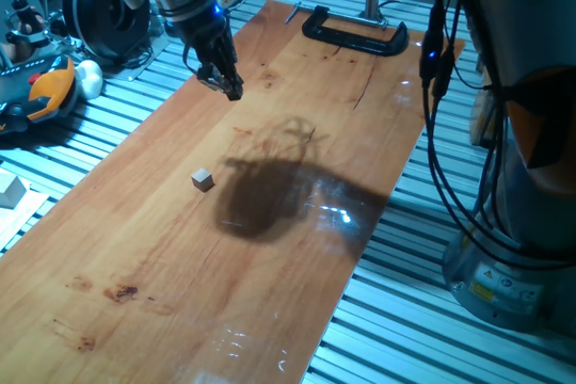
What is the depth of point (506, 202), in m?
0.68
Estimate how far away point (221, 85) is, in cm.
78.9
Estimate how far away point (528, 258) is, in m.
0.67
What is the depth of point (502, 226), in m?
0.68
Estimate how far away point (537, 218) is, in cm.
65.6
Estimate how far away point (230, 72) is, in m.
0.83
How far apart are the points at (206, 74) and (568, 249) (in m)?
0.57
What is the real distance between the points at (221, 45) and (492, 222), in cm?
49.4
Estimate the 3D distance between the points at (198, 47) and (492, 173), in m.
0.47
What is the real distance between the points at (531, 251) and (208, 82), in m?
0.53
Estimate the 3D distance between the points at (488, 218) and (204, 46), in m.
0.49
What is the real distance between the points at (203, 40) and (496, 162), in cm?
46.9
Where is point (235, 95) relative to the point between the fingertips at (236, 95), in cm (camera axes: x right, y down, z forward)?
0.1, 0.4, -2.1
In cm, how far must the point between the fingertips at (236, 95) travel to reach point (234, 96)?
2.4
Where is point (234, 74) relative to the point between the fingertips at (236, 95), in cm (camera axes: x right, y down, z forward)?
-0.1, -3.2, -2.1
